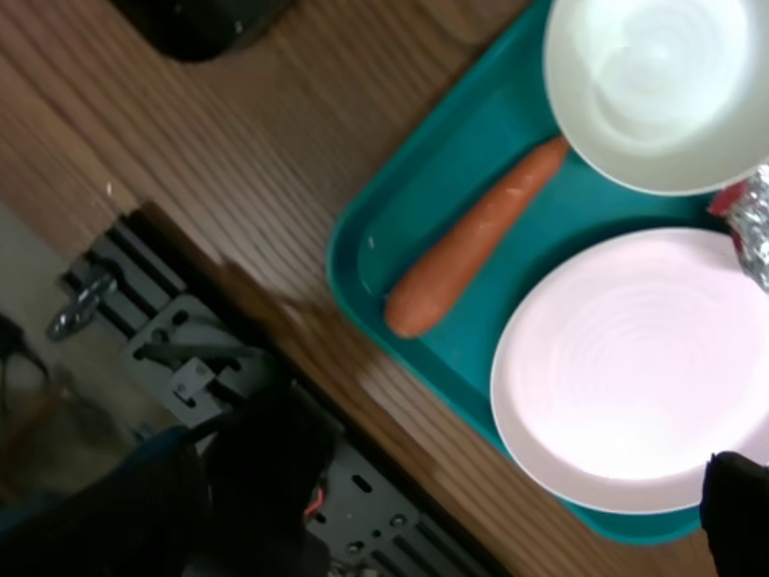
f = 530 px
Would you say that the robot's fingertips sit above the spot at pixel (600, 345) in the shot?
No.

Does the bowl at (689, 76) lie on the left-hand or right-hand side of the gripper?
right

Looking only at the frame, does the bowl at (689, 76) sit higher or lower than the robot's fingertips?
Higher.

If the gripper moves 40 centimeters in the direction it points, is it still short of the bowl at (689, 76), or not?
No.

